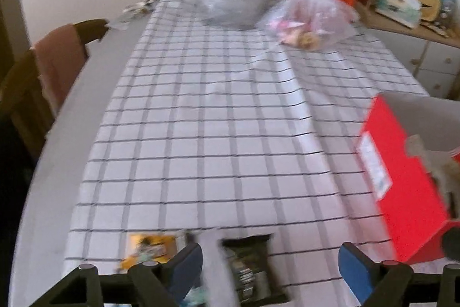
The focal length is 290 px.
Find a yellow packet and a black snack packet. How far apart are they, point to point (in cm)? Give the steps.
Yellow packet: at (159, 248), depth: about 28.0 cm
Black snack packet: at (257, 287), depth: about 26.7 cm
Offset across the image: about 10.6 cm
Depth offset = 28.0 - 26.7 = 1.3 cm
Distance = sqrt(offset across the image^2 + depth offset^2) = sqrt(10.6^2 + 1.3^2) = 10.7 cm
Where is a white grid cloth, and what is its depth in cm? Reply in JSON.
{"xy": [231, 131], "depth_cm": 43.6}
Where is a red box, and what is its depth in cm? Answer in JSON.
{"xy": [416, 218], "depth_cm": 29.3}
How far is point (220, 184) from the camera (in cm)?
37.0
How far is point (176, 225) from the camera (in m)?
0.324
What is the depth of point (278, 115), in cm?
47.5
